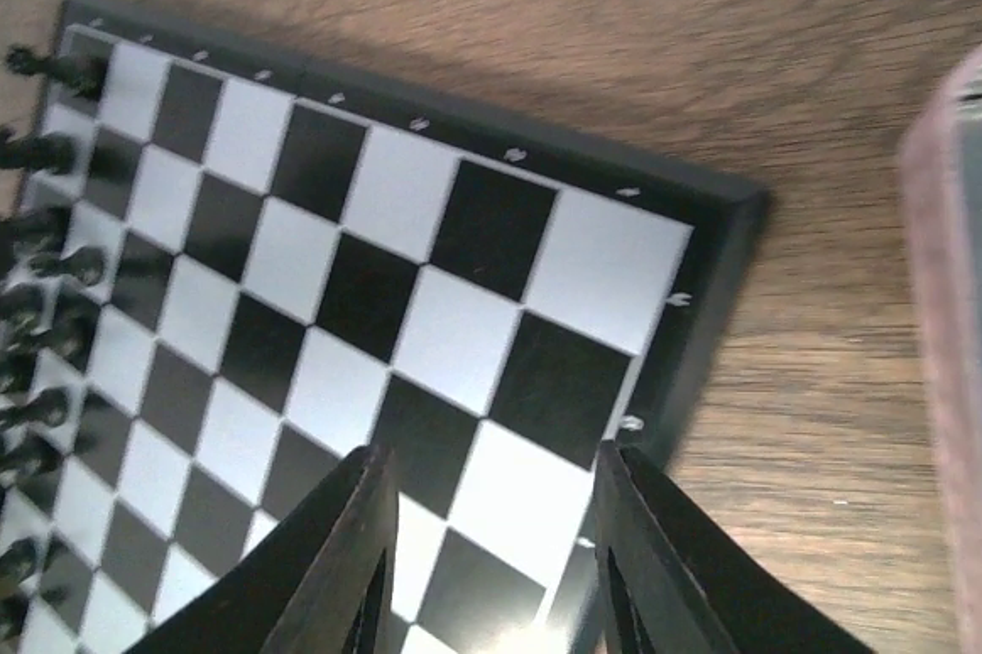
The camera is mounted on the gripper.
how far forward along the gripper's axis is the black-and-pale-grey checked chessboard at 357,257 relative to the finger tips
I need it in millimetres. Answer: 103 millimetres ahead.
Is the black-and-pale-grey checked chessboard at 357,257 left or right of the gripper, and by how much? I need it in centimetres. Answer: Estimate: 4.0 centimetres left.
